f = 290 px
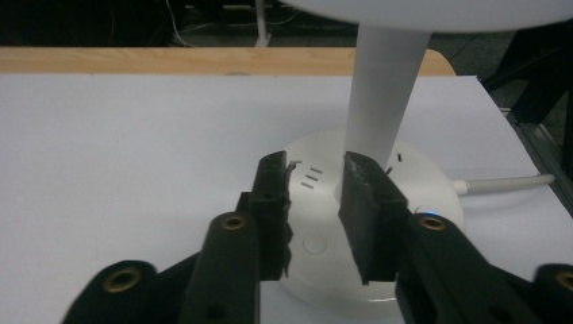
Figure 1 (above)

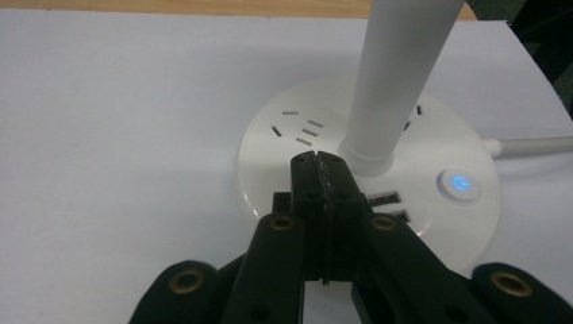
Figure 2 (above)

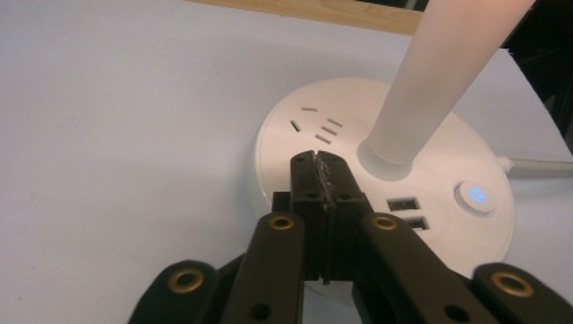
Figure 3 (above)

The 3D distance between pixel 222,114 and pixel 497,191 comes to 15 cm.
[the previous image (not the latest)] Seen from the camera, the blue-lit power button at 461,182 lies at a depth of 12 cm.
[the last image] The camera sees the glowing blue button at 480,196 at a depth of 12 cm.
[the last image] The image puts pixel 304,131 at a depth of 14 cm.
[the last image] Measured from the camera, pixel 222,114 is 18 cm away.
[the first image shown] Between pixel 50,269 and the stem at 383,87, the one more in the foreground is the stem at 383,87.
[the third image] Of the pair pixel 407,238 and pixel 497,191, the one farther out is pixel 497,191.
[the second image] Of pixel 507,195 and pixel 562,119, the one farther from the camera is pixel 562,119.
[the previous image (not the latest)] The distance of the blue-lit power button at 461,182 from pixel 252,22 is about 21 cm.
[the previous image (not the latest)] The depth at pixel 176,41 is 24 cm.
